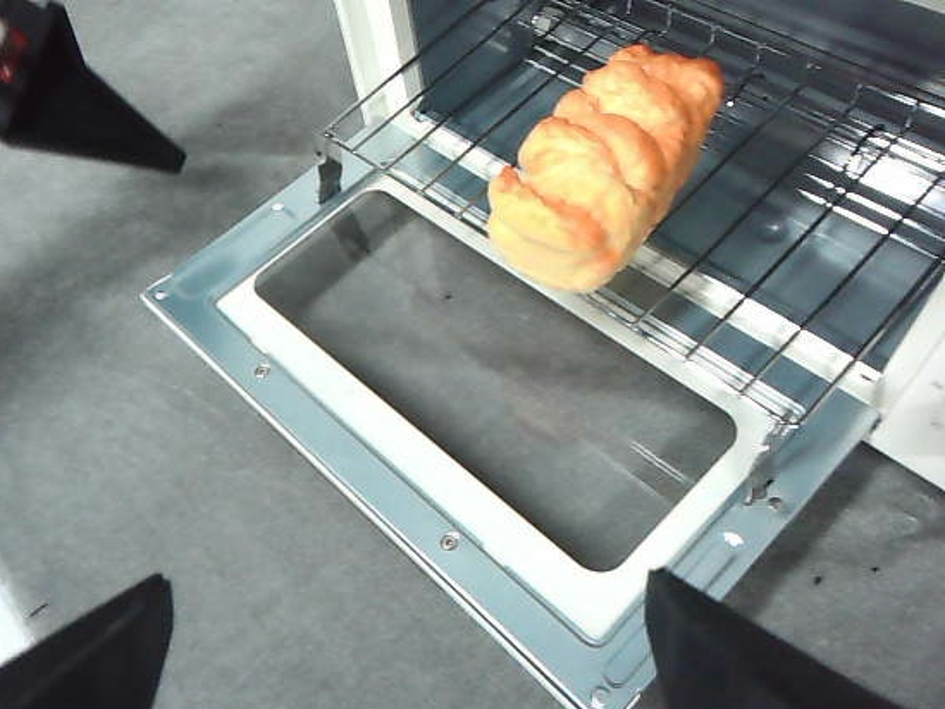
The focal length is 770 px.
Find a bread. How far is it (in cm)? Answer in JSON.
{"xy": [606, 164], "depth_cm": 27.6}
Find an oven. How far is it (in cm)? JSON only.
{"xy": [553, 446], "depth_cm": 35.7}
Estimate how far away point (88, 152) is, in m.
0.366
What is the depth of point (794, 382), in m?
0.311
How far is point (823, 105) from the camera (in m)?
0.357
